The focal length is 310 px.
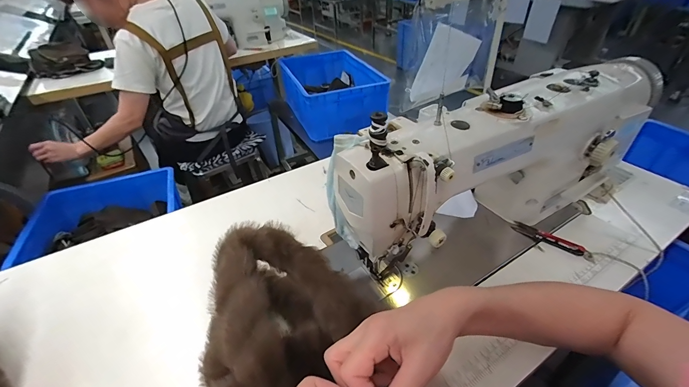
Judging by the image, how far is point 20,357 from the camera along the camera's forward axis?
1.296ft

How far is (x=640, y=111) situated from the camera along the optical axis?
1.656ft

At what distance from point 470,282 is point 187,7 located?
1187 millimetres

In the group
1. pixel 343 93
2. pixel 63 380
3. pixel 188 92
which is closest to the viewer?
pixel 63 380

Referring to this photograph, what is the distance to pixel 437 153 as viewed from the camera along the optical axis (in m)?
0.331

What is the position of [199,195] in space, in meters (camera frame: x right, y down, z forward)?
(-0.604, 0.010, 1.303)

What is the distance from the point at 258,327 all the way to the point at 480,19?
2.708ft

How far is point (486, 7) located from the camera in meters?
0.748

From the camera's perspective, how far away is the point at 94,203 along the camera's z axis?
39.66 inches

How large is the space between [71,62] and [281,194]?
1267mm

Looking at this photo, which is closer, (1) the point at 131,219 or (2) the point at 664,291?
(2) the point at 664,291

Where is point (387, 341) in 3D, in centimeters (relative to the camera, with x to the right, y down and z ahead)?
(3.6, 12.4, 26.3)

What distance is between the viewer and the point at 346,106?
4.028 ft

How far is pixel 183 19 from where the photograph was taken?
1.040 metres

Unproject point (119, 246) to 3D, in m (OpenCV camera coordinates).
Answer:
(-0.393, 0.092, 0.546)

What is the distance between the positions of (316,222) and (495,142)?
1.084 feet

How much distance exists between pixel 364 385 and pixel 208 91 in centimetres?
114.1

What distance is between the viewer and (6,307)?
0.443 meters

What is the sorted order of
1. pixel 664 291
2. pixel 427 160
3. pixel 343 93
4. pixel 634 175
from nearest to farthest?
1. pixel 427 160
2. pixel 664 291
3. pixel 634 175
4. pixel 343 93

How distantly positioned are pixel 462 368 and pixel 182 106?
111.2cm

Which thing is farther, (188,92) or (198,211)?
(188,92)

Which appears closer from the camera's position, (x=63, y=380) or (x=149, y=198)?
(x=63, y=380)

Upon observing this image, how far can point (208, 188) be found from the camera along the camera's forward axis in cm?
126.0
